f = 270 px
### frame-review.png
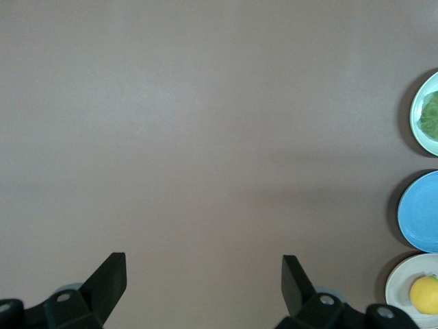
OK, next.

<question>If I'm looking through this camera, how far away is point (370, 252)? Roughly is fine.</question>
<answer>64 cm</answer>
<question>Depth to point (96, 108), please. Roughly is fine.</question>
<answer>61 cm</answer>
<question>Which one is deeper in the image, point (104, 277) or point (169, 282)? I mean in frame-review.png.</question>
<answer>point (169, 282)</answer>
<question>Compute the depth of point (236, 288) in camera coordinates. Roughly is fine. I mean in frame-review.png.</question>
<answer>66 cm</answer>
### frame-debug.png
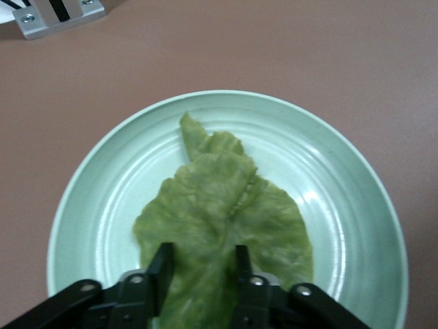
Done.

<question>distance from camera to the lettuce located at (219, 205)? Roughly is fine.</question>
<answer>16 cm</answer>
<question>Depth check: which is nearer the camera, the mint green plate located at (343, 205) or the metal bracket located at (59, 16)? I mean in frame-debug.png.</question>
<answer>the mint green plate</answer>
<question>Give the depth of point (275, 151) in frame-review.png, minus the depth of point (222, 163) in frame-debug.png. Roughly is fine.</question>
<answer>44 cm</answer>
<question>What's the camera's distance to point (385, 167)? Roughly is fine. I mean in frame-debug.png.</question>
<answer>20 cm</answer>
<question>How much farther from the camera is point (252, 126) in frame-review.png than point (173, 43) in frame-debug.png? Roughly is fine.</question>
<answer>34 cm</answer>
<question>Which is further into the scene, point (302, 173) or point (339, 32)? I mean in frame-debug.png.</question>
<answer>point (339, 32)</answer>
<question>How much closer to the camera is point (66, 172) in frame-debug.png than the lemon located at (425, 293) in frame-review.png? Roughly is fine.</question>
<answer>42 cm</answer>
